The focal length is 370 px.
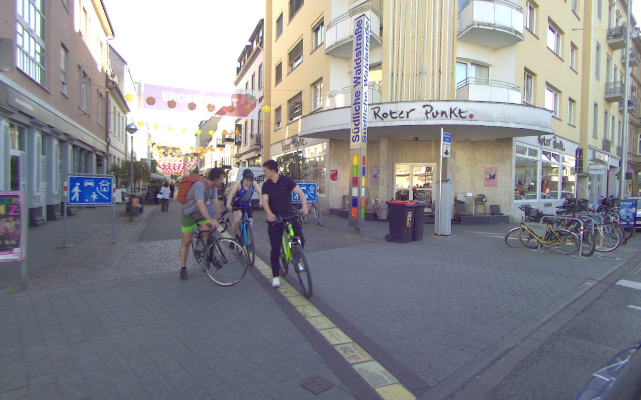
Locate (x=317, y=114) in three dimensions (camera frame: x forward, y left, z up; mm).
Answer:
(15510, 119, 3496)

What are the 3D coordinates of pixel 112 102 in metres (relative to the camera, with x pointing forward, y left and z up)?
(27.06, 15.65, 7.09)

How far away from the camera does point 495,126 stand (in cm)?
1406

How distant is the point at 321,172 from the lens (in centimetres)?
2297

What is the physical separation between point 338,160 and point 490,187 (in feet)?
22.4

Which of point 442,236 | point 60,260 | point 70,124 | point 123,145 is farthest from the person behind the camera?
point 123,145

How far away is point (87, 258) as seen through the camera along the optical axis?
647 centimetres

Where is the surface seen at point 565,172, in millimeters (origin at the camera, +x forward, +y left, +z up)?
(20986, -13741, 1499)

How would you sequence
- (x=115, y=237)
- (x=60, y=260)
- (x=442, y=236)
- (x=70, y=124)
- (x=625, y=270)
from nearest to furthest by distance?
(x=60, y=260) → (x=625, y=270) → (x=115, y=237) → (x=442, y=236) → (x=70, y=124)

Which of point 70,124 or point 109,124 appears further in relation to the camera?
point 109,124

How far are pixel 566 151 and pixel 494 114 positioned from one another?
10.9 m

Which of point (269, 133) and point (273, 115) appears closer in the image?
point (273, 115)

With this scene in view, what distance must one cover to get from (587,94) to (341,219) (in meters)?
21.0

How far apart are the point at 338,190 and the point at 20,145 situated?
1214 cm

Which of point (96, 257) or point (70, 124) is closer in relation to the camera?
point (96, 257)

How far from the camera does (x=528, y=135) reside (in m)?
16.8

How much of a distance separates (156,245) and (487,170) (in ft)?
46.5

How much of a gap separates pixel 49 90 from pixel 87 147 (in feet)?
23.6

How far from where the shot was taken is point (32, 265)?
590 cm

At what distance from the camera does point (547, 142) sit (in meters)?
18.6

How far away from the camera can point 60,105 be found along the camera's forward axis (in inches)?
549

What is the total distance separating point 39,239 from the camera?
8319 mm

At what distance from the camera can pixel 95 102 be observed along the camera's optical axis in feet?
69.1
